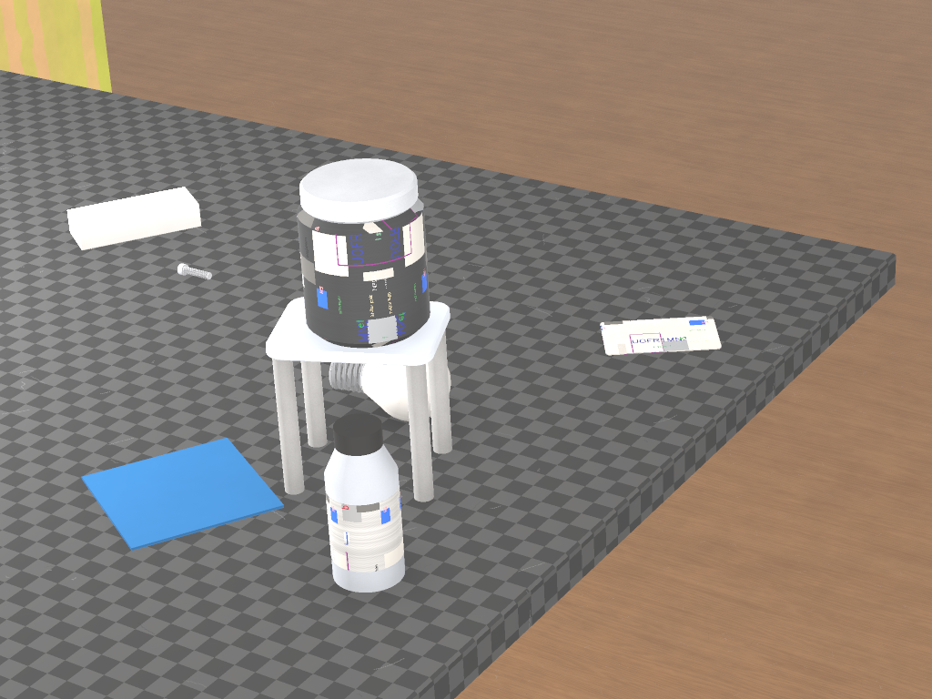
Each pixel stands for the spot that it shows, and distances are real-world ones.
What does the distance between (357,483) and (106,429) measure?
1.003 feet

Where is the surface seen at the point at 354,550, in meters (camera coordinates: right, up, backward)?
(-0.069, -0.123, -1.402)

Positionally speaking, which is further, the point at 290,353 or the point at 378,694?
the point at 290,353

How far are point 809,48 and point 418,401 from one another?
2999 mm

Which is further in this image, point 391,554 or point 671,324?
point 671,324

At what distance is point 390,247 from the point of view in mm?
1438

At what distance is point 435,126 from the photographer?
13.342 feet

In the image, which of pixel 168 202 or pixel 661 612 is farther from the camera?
pixel 661 612

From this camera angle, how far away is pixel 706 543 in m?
2.783

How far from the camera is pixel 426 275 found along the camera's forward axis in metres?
1.478

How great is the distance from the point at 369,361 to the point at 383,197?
4.35 inches

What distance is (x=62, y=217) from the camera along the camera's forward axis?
196.5 cm

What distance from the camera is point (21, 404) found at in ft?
5.445

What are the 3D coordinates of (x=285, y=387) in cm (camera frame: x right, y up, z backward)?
(-11.8, -2.5, -148.9)

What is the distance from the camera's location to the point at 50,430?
162.2 cm

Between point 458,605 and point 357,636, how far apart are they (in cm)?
6.7

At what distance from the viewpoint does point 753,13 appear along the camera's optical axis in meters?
4.530
